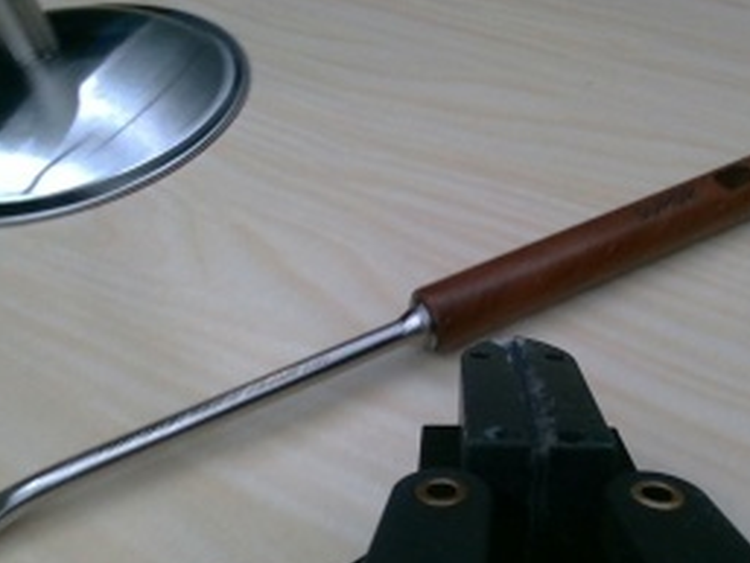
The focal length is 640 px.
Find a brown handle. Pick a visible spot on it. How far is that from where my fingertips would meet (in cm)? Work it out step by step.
Where the fingertips would meet: at (498, 377), depth: about 11.2 cm
Brown handle: at (532, 275), depth: about 16.8 cm
Ahead = object depth - fingertip depth = 16.8 - 11.2 = 5.6 cm
Right of the fingertips: about 1.3 cm
Down from the fingertips: about -2.4 cm
Straight-line distance = sqrt(ahead^2 + right^2 + down^2) = sqrt(5.6^2 + 1.3^2 + (-2.4)^2) = 6.2 cm
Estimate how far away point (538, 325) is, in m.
0.18
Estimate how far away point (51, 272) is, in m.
0.19
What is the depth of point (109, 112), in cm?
23.5
